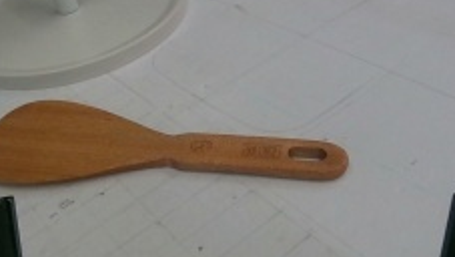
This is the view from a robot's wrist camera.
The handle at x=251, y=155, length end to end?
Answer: 91 millimetres
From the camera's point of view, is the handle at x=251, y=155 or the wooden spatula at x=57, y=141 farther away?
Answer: the wooden spatula
